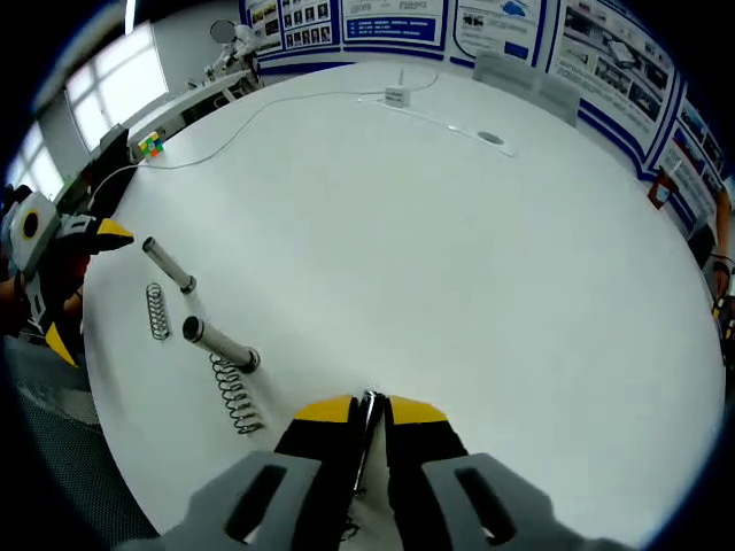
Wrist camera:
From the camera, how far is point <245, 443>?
104 millimeters
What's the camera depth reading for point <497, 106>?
401 millimeters
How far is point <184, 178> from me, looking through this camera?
251 millimeters
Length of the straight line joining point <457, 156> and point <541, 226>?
126 millimeters
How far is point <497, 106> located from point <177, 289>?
676 millimeters
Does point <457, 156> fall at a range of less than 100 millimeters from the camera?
No
